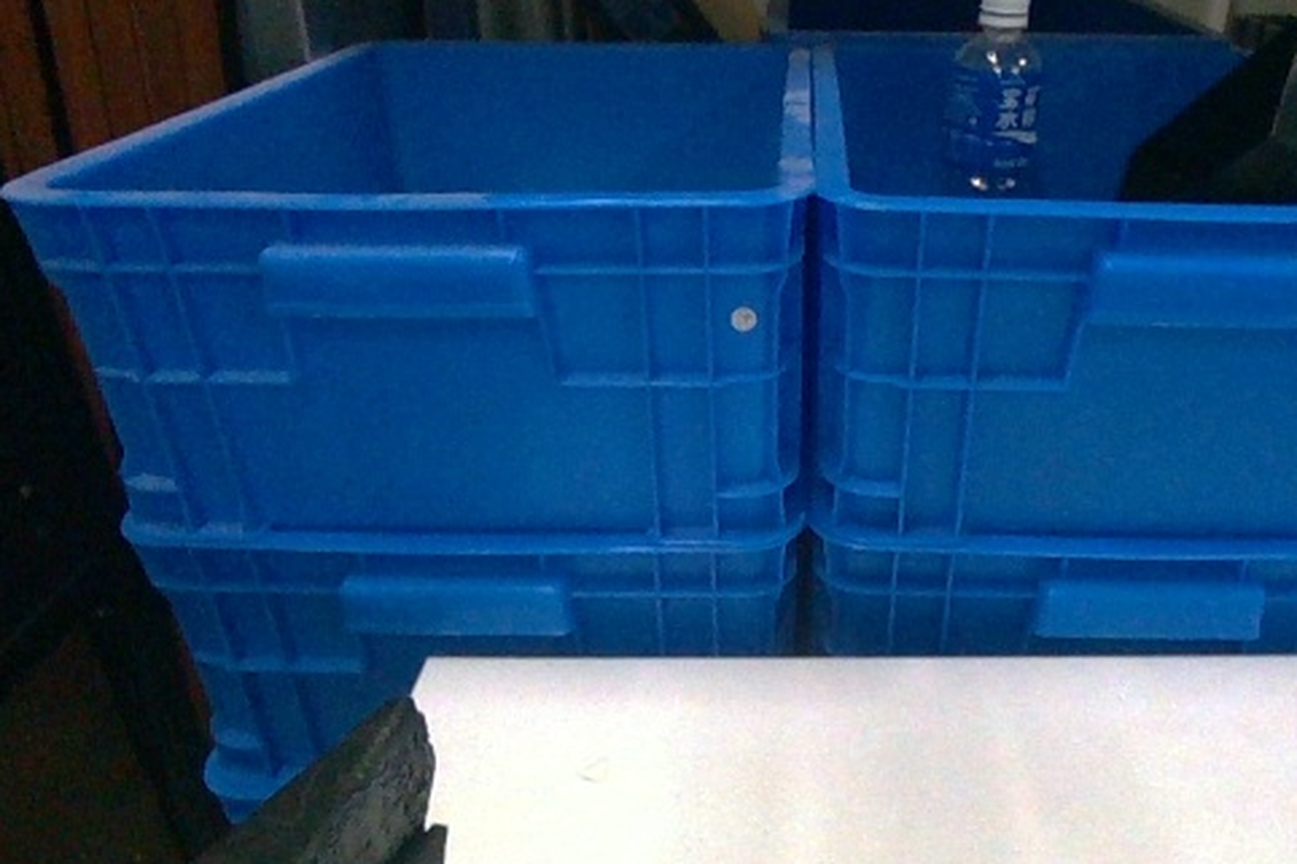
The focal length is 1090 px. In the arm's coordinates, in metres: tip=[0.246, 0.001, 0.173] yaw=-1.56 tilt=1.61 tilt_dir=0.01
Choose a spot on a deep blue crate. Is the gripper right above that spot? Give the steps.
Deep blue crate: pixel (413, 286)
Where the gripper would land: below the image
Gap right in the image ≈ -0.152 m
Gap up in the image ≈ 0.320 m
Image right, in the arm's axes = (cos(yaw), sin(yaw)) = (cos(-1.56), sin(-1.56)) = (0.011, -1.000)
Image up, in the arm's axes = (-sin(yaw), cos(yaw)) = (1.000, 0.011)
Move = gap right * image right + gap up * image up = -0.152 * (0.011, -1.000) + 0.320 * (1.000, 0.011) = (0.318, 0.156) m
New position = tip + move = (0.246, 0.001) + (0.318, 0.156) = (0.564, 0.157) m
Distance to move = sqrt(0.318^2 + 0.156^2) = 0.354 m
Lined up (within 0.02 m)? 0.354 >= 0.02, so no
